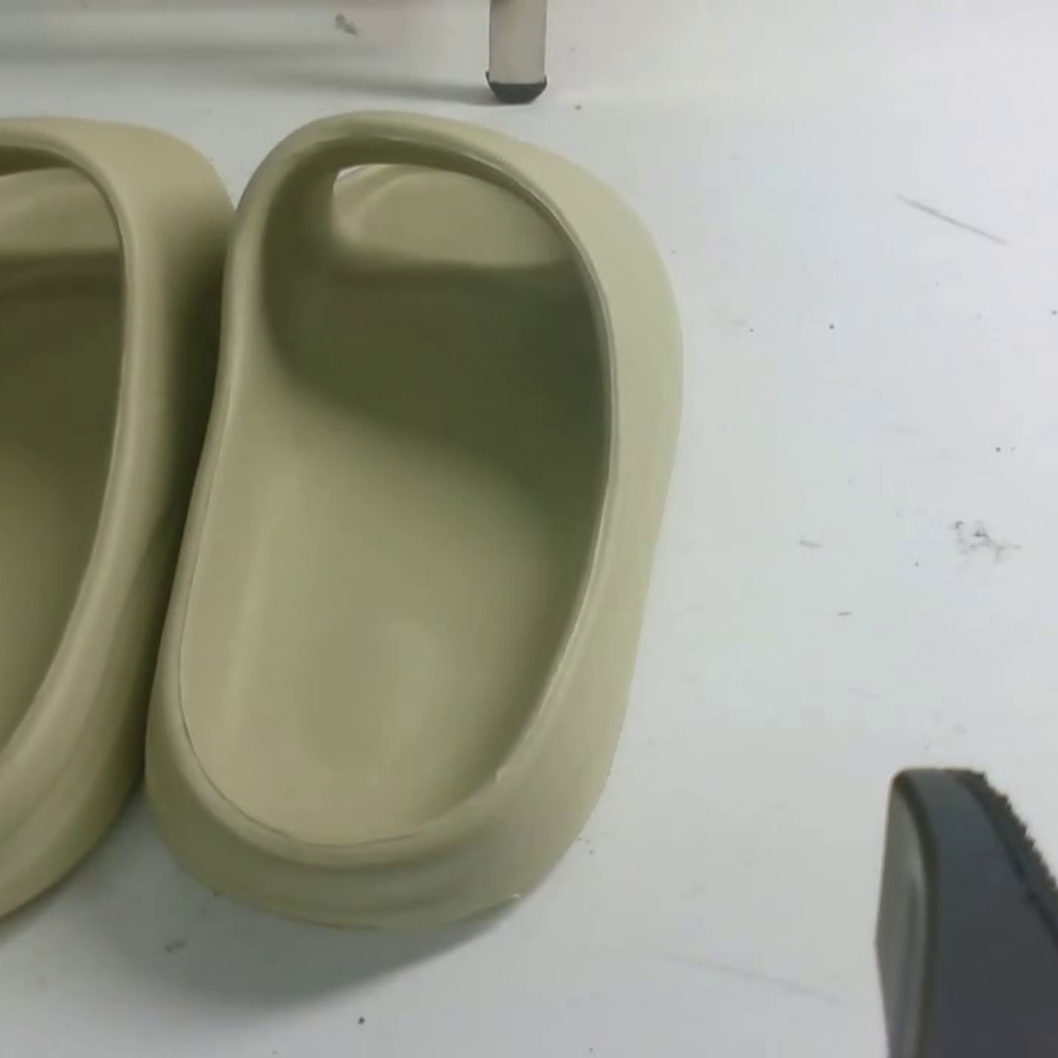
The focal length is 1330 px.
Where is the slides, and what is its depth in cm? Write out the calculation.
Pixel: (404, 517)
Endpoints: (194, 489), (652, 567)
Apparent size = √((652 - 194)² + (567 - 489)²) = 465 px
Actual size ≈ 9.7 cm
Depth = focal length × actual size / apparent size = 1330 × 9.7 / 465 = 27.7 cm
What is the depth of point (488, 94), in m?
0.49
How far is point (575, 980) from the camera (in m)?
0.24
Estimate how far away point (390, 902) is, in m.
0.24
